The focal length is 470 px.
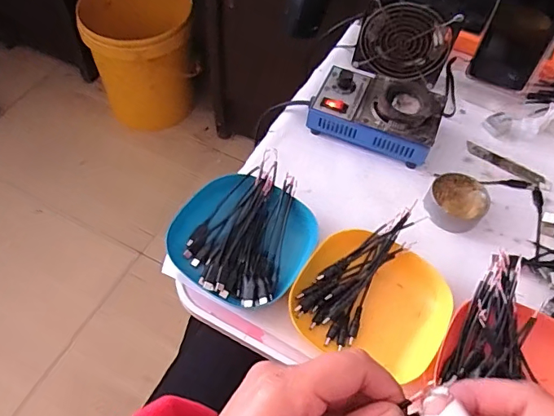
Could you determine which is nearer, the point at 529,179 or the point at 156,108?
the point at 529,179

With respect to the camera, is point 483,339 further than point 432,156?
No

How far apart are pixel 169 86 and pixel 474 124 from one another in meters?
0.80

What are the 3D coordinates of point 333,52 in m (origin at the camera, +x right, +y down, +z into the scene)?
(0.082, -0.226, 0.696)

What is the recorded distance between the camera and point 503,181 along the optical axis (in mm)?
579

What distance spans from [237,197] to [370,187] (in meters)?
0.16

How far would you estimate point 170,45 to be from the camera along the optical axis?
1.12 m

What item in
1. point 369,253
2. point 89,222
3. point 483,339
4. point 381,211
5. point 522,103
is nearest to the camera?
point 483,339

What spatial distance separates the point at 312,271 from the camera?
47.3 cm

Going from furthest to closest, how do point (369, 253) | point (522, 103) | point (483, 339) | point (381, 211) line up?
point (522, 103), point (381, 211), point (369, 253), point (483, 339)

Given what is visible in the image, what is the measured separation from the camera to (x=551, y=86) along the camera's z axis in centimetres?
65.6

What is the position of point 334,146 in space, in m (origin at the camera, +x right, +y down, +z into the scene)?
(0.072, -0.078, 0.605)

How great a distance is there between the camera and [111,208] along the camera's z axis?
1233 millimetres

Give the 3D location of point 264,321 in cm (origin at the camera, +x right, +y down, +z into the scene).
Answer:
(-1.2, 11.0, 46.0)

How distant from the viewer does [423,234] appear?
0.53 meters

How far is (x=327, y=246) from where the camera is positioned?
1.588 ft

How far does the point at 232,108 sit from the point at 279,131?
0.57m

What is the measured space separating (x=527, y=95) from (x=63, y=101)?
1.14 metres

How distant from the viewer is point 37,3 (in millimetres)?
1322

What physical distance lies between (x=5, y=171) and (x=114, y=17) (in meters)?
0.50

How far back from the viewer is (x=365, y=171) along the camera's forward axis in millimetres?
585

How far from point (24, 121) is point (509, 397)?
1337 mm

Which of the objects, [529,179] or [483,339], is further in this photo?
[529,179]
